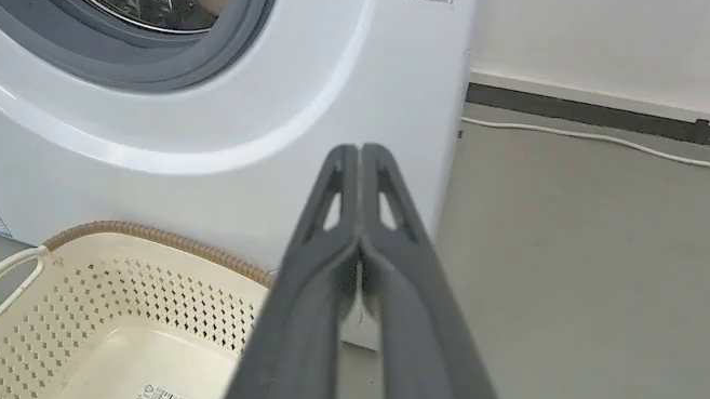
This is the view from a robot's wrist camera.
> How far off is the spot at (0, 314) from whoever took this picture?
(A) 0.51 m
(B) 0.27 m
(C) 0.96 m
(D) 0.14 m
(A) 0.51 m
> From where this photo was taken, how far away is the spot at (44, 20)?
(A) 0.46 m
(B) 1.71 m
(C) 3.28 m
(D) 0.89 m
(A) 0.46 m
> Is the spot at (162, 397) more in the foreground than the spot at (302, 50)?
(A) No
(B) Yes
(A) No
